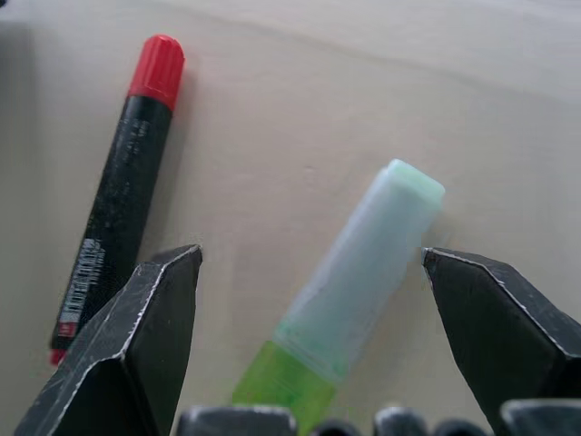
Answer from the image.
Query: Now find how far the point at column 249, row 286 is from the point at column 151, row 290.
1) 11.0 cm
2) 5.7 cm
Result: 2
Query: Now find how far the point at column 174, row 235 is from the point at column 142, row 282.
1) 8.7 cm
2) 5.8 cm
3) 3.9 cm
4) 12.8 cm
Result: 2
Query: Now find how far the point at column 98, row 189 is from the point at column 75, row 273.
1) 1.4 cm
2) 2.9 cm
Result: 2
